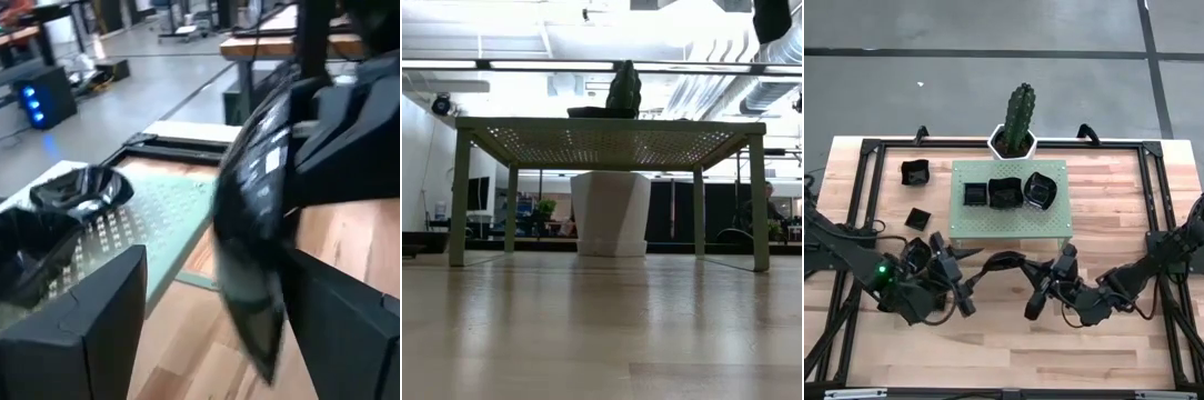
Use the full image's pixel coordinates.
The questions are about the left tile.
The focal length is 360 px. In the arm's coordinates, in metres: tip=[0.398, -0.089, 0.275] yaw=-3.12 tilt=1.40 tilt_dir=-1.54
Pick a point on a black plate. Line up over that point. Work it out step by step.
Black plate: pixel (250, 240)
Where the gripper would land: (220, 265)
Gap right in the image ≈ 0.008 m
Gap up in the image ≈ -0.004 m
Image right, in the arm's axes = (cos(yaw), sin(yaw)) = (cos(-3.12), sin(-3.12)) = (-1.000, -0.022)
Image up, in the arm's axes = (-sin(yaw), cos(yaw)) = (0.022, -1.000)
Move = gap right × image right + gap up × image up = 0.008 × (-1.000, -0.022) + (-0.004) × (0.022, -1.000) = (-0.008, 0.004) m
Target = tip + move = (0.398, -0.089) + (-0.008, 0.004) = (0.390, -0.085) m
Length of the move = √((-0.008)² + 0.004²) = 0.009 m
Lined up already (within 0.02 m)? 0.009 < 0.02, so yes
